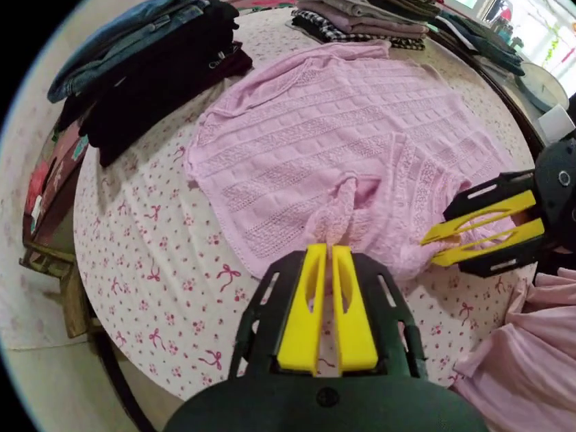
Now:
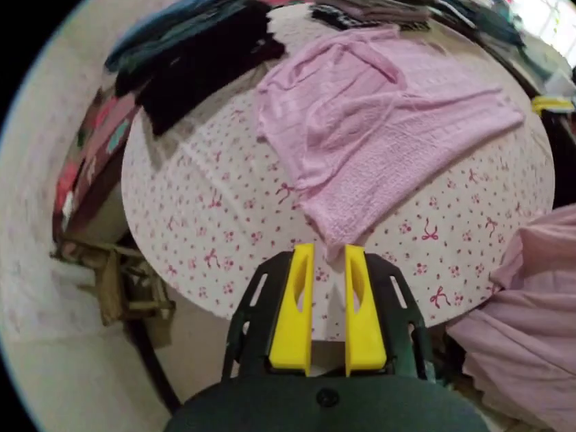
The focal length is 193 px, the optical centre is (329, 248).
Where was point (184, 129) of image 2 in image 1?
[129, 163]
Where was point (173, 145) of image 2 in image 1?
[117, 184]
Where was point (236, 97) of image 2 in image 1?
[185, 127]
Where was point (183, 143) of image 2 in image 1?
[125, 184]
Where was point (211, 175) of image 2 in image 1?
[148, 236]
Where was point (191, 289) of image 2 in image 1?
[142, 363]
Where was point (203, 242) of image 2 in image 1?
[146, 317]
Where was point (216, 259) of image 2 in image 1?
[161, 339]
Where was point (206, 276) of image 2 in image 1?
[154, 354]
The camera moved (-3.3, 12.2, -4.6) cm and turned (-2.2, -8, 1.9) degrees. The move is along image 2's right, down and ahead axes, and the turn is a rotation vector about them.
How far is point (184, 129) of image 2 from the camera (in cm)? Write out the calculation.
In image 1: (129, 163)
Lens distortion: too large to triangulate
Depth ≈ 34.8 cm
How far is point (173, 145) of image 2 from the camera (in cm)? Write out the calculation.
In image 1: (117, 184)
Lens distortion: too large to triangulate
Depth ≈ 34.2 cm
